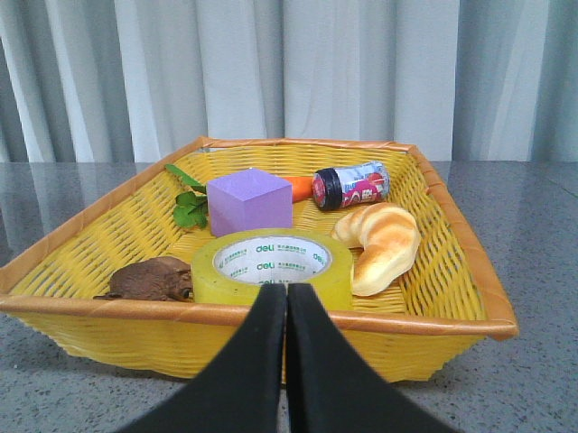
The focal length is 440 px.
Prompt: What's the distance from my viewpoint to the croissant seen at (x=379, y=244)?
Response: Approximately 13.4 in.

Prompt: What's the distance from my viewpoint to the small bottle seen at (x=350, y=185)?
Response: Approximately 19.3 in.

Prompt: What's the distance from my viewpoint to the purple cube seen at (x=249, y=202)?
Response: Approximately 15.5 in.

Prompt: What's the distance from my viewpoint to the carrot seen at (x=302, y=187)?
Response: Approximately 20.6 in.

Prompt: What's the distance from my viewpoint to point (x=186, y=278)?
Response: Approximately 12.9 in.

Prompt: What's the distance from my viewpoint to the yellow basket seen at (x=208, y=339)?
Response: Approximately 9.3 in.

